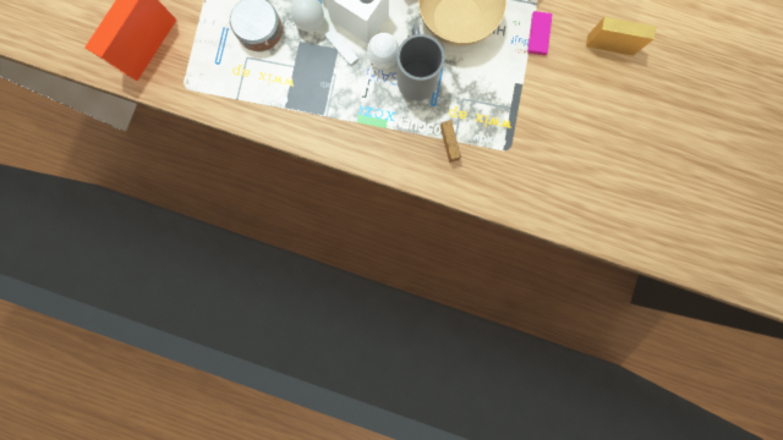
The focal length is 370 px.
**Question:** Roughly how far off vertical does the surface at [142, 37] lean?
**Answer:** 0°.

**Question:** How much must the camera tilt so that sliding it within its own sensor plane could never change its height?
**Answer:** 4°.

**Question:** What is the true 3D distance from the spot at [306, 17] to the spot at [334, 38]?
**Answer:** 6 cm.

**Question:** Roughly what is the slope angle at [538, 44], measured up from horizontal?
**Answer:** 1°.

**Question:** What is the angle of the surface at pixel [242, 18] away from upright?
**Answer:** 90°.

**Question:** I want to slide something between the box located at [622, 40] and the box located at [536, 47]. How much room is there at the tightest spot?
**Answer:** 7 cm.

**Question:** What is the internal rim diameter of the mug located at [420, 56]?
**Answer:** 7 cm.

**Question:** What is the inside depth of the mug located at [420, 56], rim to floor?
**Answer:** 8 cm.

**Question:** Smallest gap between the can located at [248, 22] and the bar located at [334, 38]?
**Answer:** 8 cm.

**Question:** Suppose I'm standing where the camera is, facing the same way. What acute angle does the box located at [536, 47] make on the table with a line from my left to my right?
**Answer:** 82°.

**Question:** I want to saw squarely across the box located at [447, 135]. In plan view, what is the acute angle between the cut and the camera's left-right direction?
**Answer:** 14°.

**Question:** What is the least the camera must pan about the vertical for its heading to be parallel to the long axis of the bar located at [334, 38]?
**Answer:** 40°.

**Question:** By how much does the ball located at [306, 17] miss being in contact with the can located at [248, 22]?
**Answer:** 2 cm.

